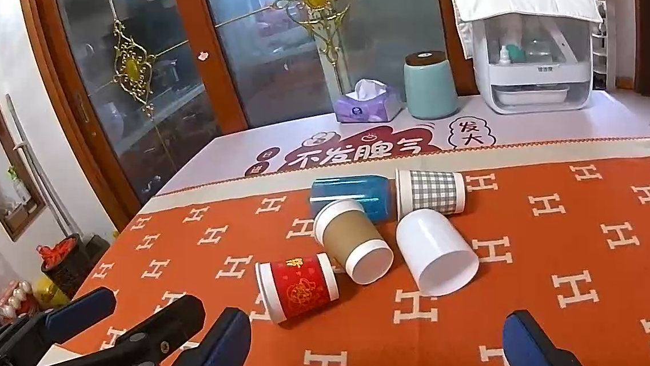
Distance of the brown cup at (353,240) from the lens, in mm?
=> It's 401 mm away.
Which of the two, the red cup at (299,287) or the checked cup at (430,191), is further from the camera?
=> I'd go with the checked cup.
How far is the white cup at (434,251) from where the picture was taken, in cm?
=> Maybe 36.0 cm.
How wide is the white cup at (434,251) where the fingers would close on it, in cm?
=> Close to 6.8 cm.
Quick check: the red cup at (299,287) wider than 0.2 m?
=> no
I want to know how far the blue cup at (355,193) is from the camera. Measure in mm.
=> The camera is 484 mm from the blue cup at (355,193).
